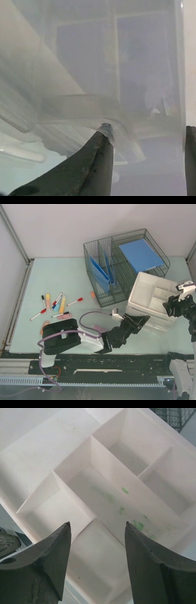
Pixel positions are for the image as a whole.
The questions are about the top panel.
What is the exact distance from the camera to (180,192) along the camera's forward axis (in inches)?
22.04

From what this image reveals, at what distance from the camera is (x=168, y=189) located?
0.566 m

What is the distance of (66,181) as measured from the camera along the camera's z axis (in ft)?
0.278

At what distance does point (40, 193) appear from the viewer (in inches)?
2.97

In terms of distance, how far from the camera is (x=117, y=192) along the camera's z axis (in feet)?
1.938

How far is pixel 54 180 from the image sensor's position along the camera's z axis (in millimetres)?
87

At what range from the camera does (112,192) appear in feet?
1.945

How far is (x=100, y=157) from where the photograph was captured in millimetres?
105

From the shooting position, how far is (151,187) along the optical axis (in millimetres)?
574
